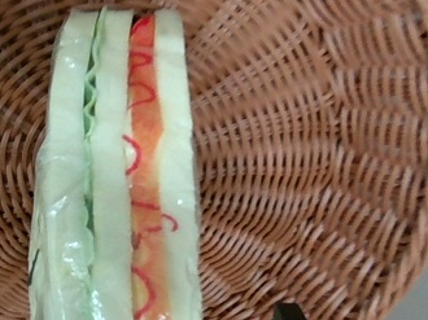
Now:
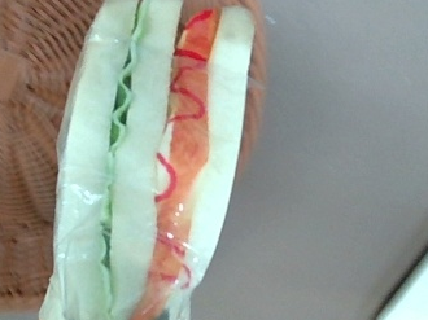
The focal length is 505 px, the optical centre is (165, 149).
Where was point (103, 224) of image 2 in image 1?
moved
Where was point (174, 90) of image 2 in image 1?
moved
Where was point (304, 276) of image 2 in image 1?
out of view
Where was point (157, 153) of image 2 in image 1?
moved
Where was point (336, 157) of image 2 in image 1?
out of view
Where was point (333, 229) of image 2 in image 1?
out of view
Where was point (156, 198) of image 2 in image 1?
moved
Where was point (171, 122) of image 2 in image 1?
moved
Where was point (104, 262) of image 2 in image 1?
moved
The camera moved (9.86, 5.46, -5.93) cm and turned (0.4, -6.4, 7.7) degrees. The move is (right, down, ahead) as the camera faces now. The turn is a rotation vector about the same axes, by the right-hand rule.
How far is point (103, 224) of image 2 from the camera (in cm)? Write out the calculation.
In image 1: it moved, so can't triangulate
Depth by eye ≈ 13.5 cm
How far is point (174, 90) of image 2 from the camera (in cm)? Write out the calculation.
In image 1: it moved, so can't triangulate
Depth by eye ≈ 14.8 cm
